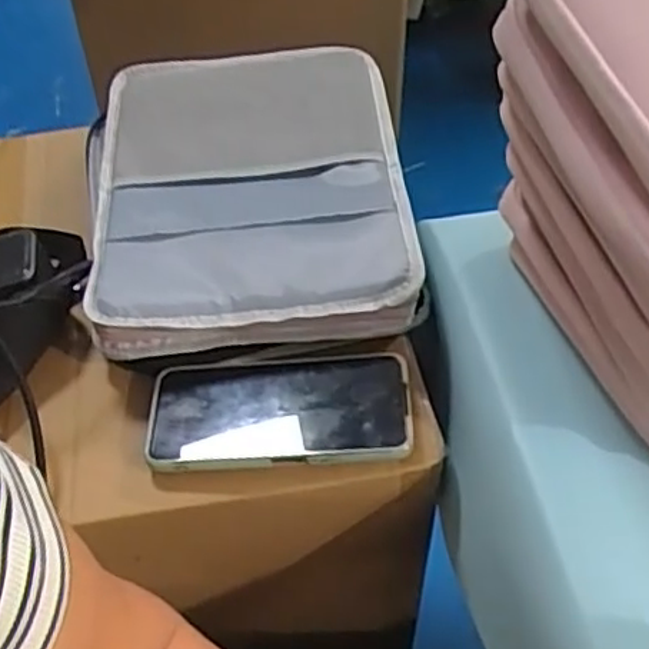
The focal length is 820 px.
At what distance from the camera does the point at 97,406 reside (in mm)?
535

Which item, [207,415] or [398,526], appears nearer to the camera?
[207,415]

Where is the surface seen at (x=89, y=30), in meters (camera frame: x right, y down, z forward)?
(-0.365, -0.457, 1.261)

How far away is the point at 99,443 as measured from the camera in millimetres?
518

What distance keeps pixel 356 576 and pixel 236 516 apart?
13.8 centimetres

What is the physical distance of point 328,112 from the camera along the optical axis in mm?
619

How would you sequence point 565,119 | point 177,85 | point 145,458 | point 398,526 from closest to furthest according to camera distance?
point 565,119
point 145,458
point 398,526
point 177,85

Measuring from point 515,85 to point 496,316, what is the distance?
0.164 metres

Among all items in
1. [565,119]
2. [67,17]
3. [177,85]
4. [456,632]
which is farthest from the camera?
[67,17]

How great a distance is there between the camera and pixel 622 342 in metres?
0.433

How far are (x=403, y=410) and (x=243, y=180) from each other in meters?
0.212

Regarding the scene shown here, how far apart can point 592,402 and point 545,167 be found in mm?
144

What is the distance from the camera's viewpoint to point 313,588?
60.0cm

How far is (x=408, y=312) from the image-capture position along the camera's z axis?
533 mm

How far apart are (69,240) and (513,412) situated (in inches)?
13.53

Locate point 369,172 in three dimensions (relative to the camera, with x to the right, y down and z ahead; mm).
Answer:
(32, -108, 585)

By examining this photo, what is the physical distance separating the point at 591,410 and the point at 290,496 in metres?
0.183

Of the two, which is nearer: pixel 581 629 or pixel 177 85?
pixel 581 629

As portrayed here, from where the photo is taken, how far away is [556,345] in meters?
0.511

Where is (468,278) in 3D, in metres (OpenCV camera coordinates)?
(0.098, -0.032, 0.563)

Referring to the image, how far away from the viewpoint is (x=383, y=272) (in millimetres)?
529

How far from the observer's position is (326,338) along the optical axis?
21.06 inches

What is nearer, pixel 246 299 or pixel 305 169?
pixel 246 299
